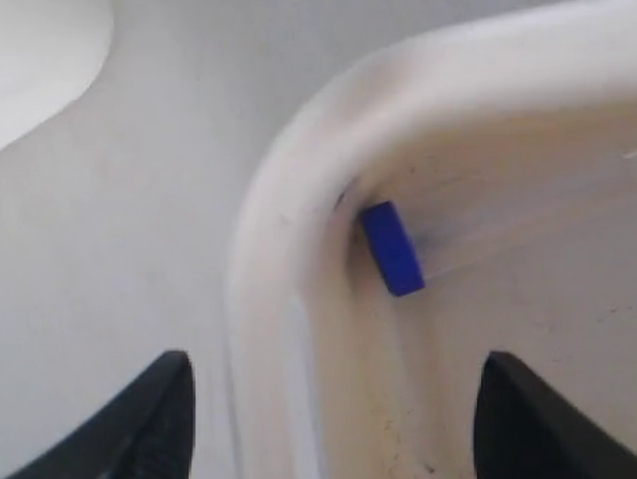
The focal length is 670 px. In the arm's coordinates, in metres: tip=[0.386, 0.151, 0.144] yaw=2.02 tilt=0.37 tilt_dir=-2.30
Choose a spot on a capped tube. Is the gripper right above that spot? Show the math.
Capped tube: at (392, 248)
Spot straight below the gripper: (388, 299)
Gap right in the image ≈ 0.002 m
Gap up in the image ≈ 0.020 m
Image right, in the arm's axes = (cos(yaw), sin(yaw)) = (cos(2.02), sin(2.02)) = (-0.434, 0.901)
Image up, in the arm's axes = (-sin(yaw), cos(yaw)) = (-0.901, -0.434)
Move = gap right × image right + gap up × image up = 0.002 × (-0.434, 0.901) + 0.020 × (-0.901, -0.434) = (-0.019, -0.007) m
Goal = tip + move = (0.386, 0.151) + (-0.019, -0.007) = (0.367, 0.144) m
Distance to move = √((-0.019)² + (-0.007)²) = 0.02025 m
Lined up (within 0.02 m)? 0.02025 ≥ 0.02, so no
